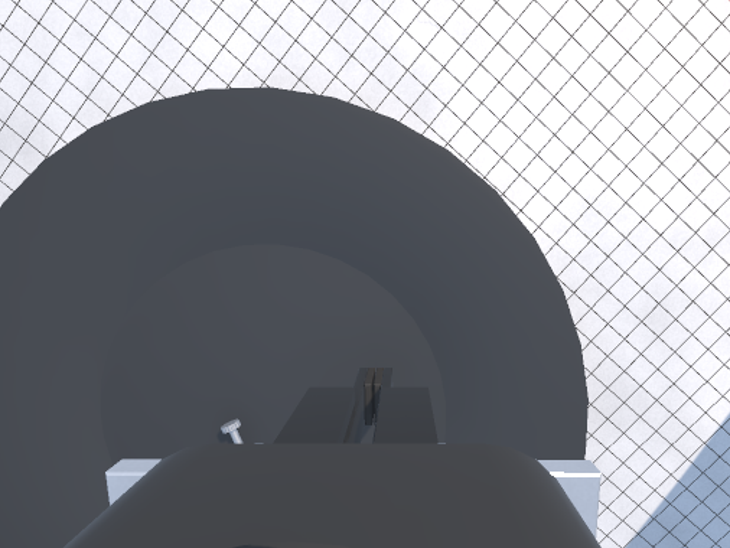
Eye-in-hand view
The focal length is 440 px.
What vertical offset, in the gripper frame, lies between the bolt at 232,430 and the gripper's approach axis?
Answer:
down: 2.0 centimetres
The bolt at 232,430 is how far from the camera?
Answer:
17.2 centimetres
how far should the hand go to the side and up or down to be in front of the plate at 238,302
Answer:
left: 5.3 centimetres, then up: 3.0 centimetres
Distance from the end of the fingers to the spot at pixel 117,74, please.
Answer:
14.8 centimetres
